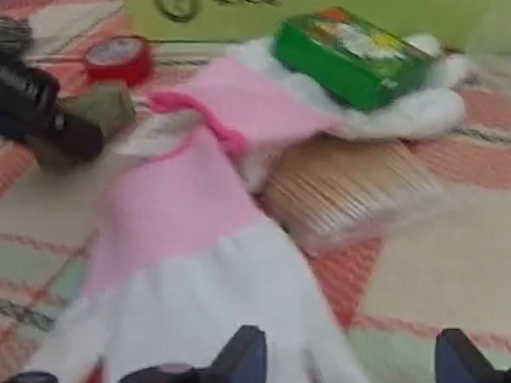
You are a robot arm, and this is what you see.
If the camera had to face the green packet seen at [362, 63] squarely, which way would it rotate, left or right?
Answer:
right
As a diptych made by cutting this image in two, which panel omits the green packet seen at [362, 63], left or right?
Answer:
left
